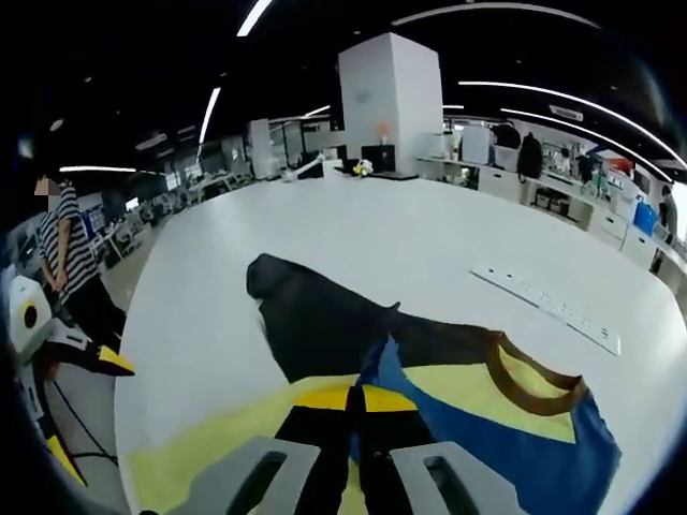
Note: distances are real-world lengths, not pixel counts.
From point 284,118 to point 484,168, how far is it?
5.20 m

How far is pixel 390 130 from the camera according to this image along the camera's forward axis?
7.411 feet

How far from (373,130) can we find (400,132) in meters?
0.42

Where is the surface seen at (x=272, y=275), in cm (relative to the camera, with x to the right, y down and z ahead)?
(-11.9, -0.6, 32.5)

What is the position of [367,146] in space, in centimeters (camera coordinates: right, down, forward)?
(18.5, -155.6, 233.3)

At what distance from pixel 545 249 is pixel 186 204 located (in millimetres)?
5788

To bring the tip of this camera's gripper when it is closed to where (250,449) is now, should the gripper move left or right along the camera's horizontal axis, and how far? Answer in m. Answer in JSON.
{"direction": "left", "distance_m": 0.041}

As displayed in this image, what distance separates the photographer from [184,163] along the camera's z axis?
12.711ft

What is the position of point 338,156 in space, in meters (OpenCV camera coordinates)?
(-0.202, -1.892, 3.123)

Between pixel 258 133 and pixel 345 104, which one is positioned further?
pixel 258 133

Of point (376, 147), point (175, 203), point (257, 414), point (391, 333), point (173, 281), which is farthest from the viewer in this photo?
point (175, 203)

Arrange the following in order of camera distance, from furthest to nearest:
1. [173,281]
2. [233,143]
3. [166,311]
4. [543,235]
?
[233,143] → [543,235] → [173,281] → [166,311]

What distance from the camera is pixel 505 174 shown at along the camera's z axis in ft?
5.10

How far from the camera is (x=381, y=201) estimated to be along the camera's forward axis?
67.3 cm

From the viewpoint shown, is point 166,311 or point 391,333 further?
point 166,311

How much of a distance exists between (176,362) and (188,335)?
0.05 metres

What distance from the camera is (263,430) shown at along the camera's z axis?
0.15 metres

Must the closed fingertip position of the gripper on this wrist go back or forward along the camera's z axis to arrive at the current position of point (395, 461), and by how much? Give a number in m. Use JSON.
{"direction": "back", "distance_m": 0.081}

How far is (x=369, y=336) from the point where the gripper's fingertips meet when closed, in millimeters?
109

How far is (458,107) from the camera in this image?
14.187ft

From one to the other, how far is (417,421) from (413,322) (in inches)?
7.25

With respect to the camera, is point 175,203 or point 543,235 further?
point 175,203

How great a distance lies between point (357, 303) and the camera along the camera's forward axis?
11.32 inches

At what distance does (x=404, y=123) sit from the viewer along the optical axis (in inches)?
85.41

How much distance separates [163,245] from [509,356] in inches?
38.44

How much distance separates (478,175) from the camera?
1820 mm

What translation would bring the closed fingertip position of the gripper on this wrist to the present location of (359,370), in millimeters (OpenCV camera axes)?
(-4, 31, 75)
